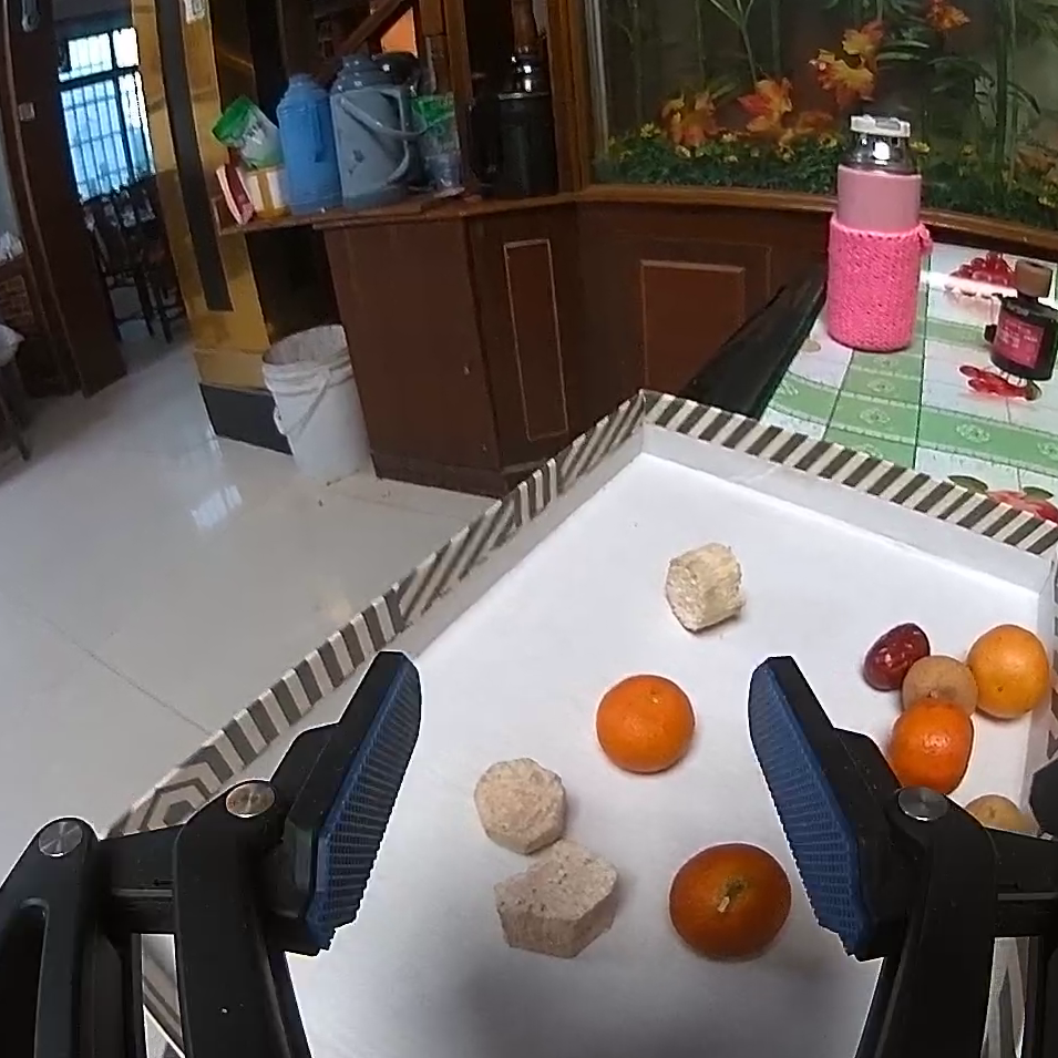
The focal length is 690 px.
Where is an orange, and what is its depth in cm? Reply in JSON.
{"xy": [643, 715], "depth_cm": 20.0}
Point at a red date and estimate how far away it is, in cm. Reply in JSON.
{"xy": [895, 650], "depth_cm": 22.5}
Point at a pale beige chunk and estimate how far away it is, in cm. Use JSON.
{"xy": [556, 905], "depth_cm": 15.1}
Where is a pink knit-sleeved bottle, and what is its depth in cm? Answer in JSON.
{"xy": [876, 229], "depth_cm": 45.6}
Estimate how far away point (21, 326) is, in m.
2.569
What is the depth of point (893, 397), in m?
0.446
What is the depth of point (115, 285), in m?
3.236
